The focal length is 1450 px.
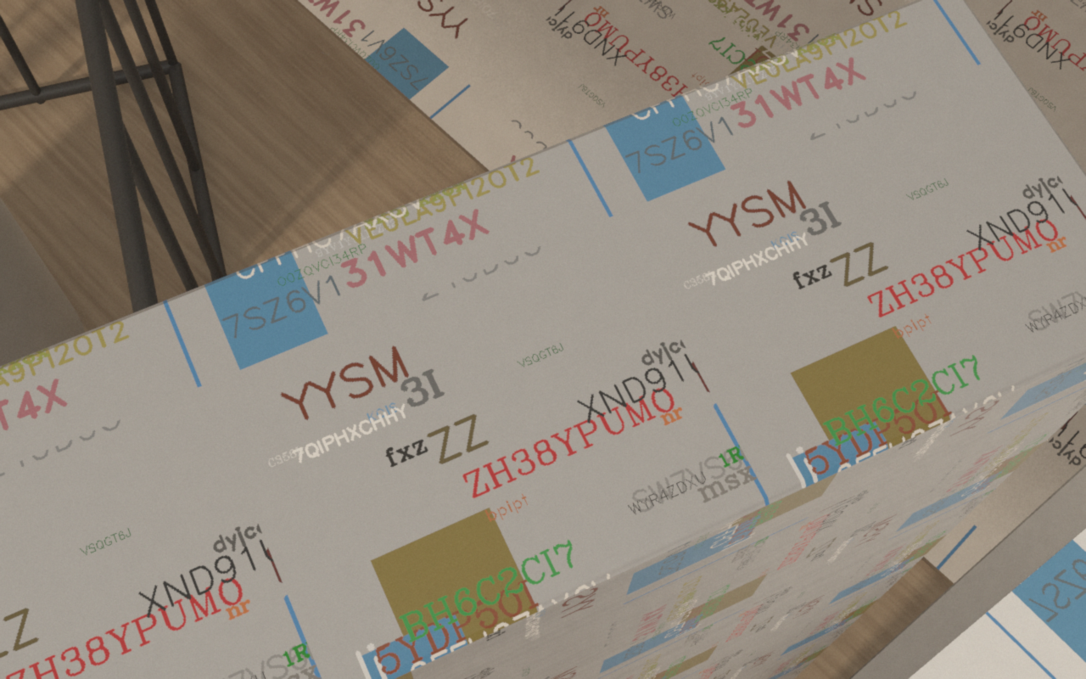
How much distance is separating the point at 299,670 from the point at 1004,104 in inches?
4.74

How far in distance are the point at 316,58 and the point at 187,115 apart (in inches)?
2.06

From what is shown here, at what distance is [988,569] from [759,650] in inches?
2.13

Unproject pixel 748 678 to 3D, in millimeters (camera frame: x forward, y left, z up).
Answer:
(374, -53, -87)

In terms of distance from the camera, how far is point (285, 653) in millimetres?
169

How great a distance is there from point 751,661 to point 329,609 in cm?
18.8

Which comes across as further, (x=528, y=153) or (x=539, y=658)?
(x=528, y=153)

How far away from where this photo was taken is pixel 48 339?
44.4 cm

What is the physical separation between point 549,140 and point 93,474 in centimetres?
126.7

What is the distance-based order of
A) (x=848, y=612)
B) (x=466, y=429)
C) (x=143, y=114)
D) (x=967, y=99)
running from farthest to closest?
(x=143, y=114)
(x=848, y=612)
(x=967, y=99)
(x=466, y=429)

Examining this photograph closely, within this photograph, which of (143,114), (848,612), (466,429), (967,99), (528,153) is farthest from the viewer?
(528,153)

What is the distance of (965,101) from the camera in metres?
0.200

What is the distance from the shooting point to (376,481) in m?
0.177

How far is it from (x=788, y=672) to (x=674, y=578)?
9.24 inches

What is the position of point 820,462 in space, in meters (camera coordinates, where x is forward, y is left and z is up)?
(0.180, -0.034, -0.015)

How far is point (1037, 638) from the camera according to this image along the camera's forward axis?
12.68 inches

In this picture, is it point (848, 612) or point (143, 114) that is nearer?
point (848, 612)

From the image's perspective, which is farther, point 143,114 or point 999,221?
point 143,114

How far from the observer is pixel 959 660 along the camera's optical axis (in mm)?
342

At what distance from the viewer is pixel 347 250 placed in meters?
0.189

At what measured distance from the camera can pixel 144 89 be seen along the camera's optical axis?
38.4 cm

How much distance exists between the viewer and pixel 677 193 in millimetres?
194

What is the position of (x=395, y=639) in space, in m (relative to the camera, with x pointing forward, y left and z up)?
(0.170, 0.017, -0.035)
